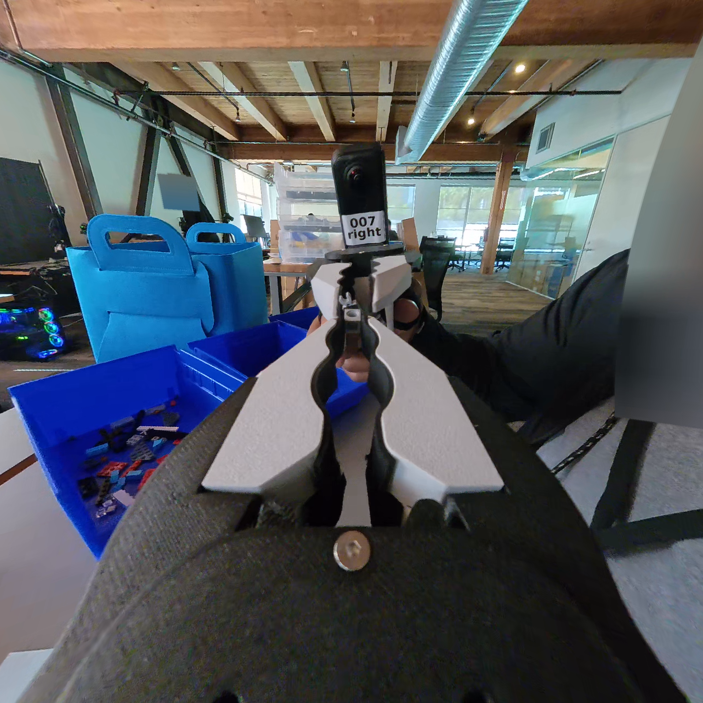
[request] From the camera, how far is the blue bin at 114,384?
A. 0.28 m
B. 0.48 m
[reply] B
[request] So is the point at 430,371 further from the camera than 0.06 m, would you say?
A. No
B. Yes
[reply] B
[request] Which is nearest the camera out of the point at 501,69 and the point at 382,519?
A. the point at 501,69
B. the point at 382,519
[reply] B
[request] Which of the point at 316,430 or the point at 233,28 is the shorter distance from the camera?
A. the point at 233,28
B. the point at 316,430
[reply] B
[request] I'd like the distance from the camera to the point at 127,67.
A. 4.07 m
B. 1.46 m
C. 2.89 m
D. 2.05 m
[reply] A
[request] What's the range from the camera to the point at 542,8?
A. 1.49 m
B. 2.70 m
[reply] B
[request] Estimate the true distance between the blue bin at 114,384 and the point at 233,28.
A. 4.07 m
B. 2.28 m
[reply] A
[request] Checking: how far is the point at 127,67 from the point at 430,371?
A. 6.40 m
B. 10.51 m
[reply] A
